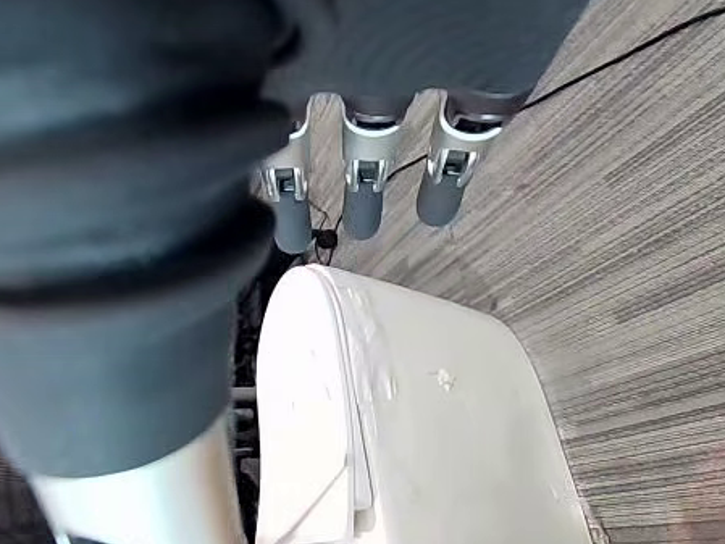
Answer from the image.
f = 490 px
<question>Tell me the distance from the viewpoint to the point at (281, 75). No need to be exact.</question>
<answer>approx. 64 millimeters</answer>
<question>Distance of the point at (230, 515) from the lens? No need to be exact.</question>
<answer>approx. 78 millimeters</answer>
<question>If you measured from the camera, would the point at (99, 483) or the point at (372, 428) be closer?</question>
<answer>the point at (99, 483)</answer>
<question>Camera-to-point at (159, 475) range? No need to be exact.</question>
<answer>approx. 64 millimeters</answer>
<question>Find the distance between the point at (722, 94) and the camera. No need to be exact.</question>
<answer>approx. 618 millimeters</answer>
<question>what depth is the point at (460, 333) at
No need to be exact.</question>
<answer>approx. 768 millimeters</answer>
